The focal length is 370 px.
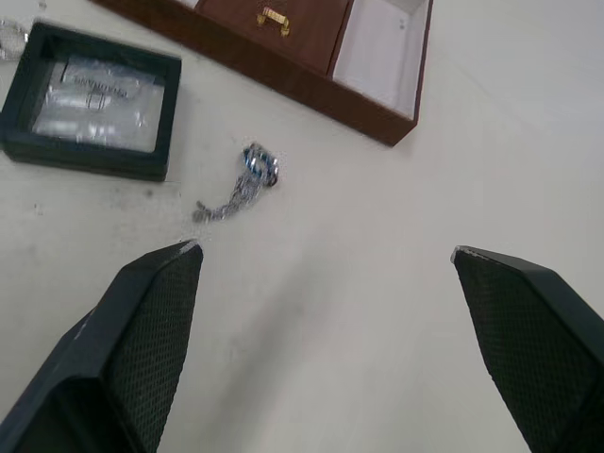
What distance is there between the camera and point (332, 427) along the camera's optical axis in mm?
170

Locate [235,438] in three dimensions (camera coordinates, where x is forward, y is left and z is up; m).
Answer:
(0.154, 0.028, -0.089)

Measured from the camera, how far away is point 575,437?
0.200 ft

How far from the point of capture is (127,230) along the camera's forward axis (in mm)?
170

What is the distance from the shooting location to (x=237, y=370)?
0.541 ft

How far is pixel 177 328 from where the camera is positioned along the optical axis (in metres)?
0.08

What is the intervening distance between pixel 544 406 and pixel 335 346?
0.12 metres

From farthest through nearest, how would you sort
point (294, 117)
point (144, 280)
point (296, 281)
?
1. point (294, 117)
2. point (296, 281)
3. point (144, 280)

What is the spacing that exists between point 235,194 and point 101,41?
10.0 cm

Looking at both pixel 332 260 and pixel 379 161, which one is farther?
pixel 379 161

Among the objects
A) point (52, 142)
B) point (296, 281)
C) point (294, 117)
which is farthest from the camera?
point (294, 117)

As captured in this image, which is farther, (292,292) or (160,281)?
(292,292)

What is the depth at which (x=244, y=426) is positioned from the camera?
15.7cm

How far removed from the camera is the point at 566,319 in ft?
0.21

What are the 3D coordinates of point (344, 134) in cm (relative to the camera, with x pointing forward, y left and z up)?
(24.4, -2.9, 6.0)

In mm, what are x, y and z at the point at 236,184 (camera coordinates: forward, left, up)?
(198, 35, 22)

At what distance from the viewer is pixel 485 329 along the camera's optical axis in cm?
8.8

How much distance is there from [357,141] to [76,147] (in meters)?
0.16

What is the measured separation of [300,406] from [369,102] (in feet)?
0.57

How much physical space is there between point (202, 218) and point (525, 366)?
0.490 ft

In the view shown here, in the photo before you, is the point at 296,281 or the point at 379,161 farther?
the point at 379,161

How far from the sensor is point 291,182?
212 millimetres

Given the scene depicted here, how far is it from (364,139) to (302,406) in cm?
16.7
